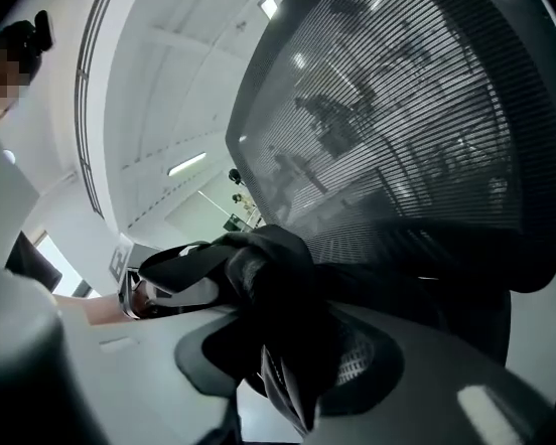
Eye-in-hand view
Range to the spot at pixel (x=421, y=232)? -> It's roughly 138 millimetres from the lens.
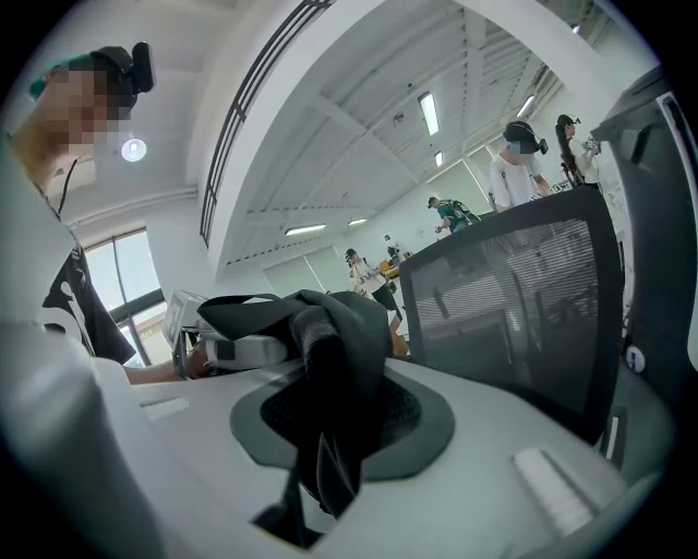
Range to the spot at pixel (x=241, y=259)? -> It's roughly 3784 millimetres from the lens.
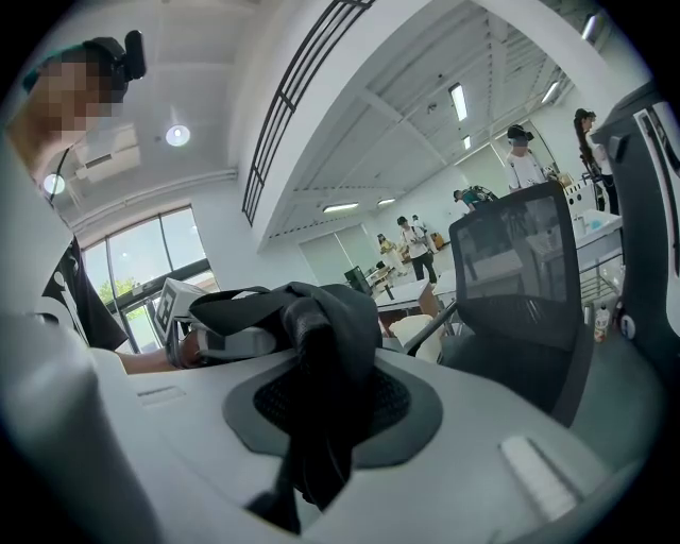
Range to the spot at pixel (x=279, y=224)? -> It's roughly 3760 millimetres from the lens.
